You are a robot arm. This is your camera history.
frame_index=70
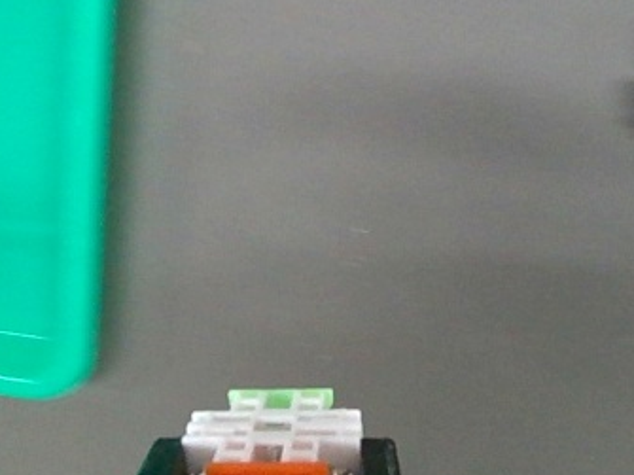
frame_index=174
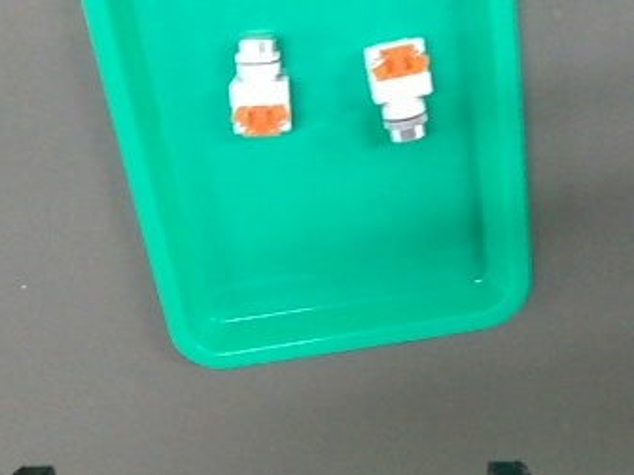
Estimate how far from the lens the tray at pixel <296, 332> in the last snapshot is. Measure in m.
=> 0.545
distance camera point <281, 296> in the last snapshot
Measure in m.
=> 0.552
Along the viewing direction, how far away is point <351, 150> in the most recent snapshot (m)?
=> 0.513
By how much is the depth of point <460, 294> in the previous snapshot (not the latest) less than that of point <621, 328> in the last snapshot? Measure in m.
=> 0.147
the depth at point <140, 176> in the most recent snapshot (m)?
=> 0.486
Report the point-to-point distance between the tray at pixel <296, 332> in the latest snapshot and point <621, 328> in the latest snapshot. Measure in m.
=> 0.255
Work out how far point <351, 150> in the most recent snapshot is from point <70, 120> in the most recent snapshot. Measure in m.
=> 0.193
